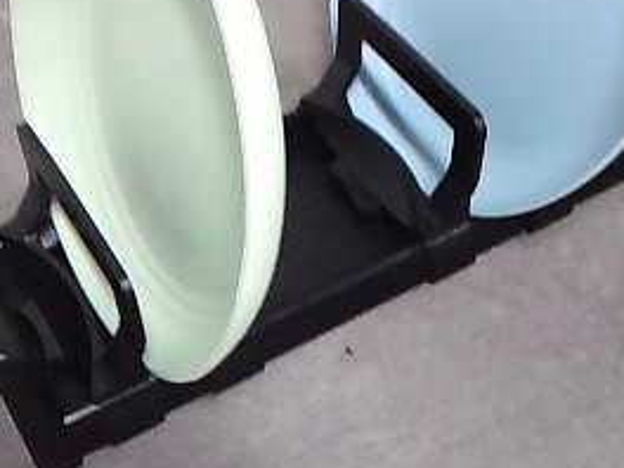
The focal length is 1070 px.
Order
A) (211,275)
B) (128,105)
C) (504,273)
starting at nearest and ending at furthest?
(211,275), (128,105), (504,273)

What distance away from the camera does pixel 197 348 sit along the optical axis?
390 millimetres

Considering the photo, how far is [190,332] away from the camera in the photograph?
15.89 inches

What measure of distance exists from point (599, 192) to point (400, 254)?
10.8 centimetres

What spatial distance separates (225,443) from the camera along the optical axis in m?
0.42

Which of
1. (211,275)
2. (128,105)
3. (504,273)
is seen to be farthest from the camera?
(504,273)

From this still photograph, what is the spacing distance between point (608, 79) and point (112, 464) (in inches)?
9.79

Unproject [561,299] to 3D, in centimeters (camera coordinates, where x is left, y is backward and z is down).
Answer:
(-10.7, -45.9, 2.8)

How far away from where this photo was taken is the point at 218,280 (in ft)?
1.29

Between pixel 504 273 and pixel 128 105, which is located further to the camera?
pixel 504 273

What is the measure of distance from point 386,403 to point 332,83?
0.16 meters

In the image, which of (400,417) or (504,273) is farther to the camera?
(504,273)

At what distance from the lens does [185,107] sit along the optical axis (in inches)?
15.76

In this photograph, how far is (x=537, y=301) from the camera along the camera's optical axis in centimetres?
45.9

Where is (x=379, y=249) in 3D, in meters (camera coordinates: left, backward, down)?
(-0.029, -0.463, 0.007)

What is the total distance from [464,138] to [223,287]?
0.12 meters

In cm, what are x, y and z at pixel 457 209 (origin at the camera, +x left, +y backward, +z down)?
(-6.2, -45.6, -1.0)

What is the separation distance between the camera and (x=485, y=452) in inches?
16.16

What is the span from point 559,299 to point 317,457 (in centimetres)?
12.8

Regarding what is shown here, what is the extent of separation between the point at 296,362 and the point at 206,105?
120 mm

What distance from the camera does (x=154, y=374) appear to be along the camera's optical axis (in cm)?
41.5

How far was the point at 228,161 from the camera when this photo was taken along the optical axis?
380 millimetres

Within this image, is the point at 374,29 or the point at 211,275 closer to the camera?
the point at 211,275
